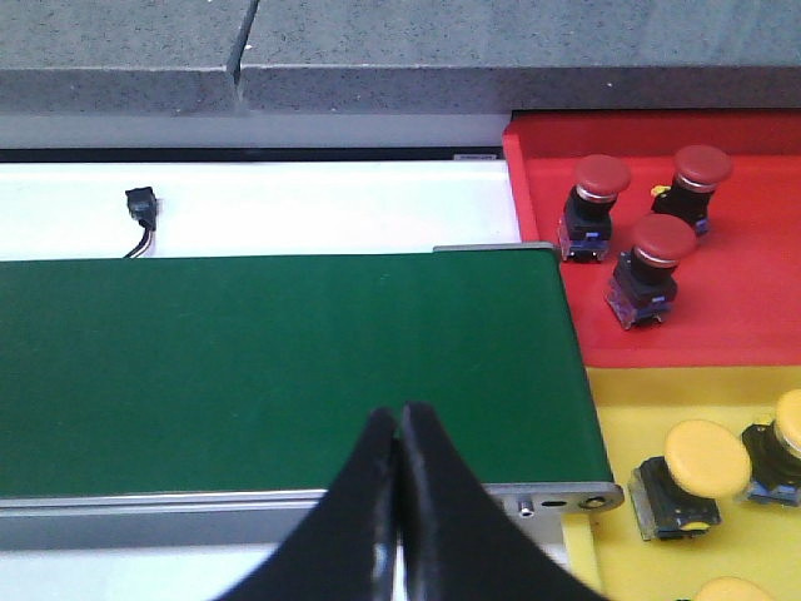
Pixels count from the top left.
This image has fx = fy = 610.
Compute the displacement from the fingertips to the yellow tray @ (x=755, y=545) in the end-effector frame. (Unit: inches)
Right by 7.4 in, down by 6.9 in, forward by 6.5 in
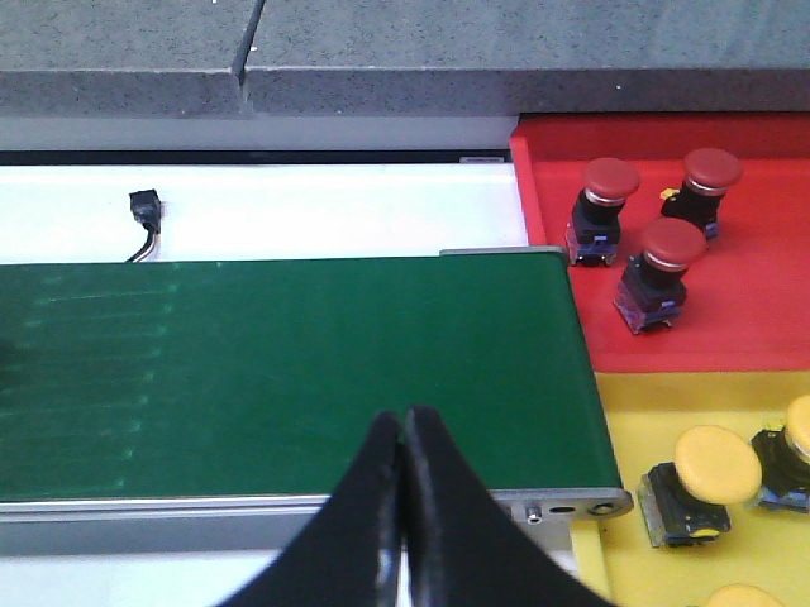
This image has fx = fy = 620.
Compute the displacement from the fingertips to the yellow button @ (x=718, y=467) in the end-effector frame. (Unit: inches)
Right by 5.5 in, down by 4.1 in, forward by 5.6 in
